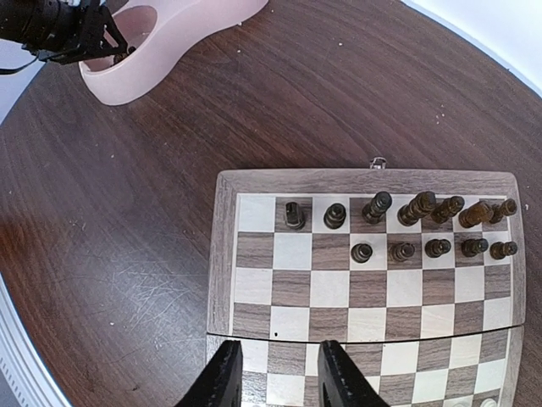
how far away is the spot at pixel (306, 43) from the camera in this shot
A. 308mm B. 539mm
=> A
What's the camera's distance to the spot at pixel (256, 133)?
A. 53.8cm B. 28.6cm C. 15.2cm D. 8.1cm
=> B
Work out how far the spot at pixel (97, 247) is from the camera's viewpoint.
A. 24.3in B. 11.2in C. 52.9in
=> B
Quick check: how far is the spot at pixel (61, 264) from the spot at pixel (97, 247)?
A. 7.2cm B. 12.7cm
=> A
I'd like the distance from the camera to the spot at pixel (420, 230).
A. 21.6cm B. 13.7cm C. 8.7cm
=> A
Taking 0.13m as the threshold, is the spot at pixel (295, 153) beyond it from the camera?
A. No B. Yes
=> B
